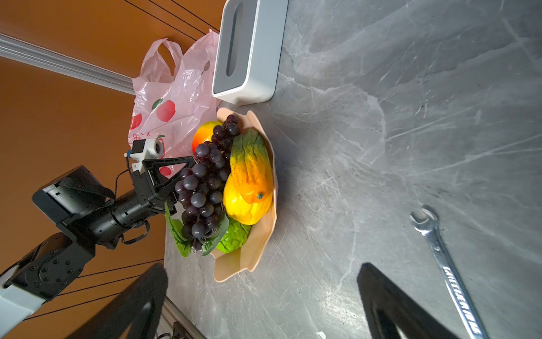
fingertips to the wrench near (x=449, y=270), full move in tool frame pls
right 5.9 inches, then down 2.1 inches, then forward 1.6 inches

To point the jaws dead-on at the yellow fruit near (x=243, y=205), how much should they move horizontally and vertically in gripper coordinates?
left 1.1 inches, then down 1.9 inches

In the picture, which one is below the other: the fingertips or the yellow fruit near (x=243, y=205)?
the fingertips

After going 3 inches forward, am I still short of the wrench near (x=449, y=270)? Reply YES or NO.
NO

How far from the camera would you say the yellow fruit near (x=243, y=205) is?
8.7 inches

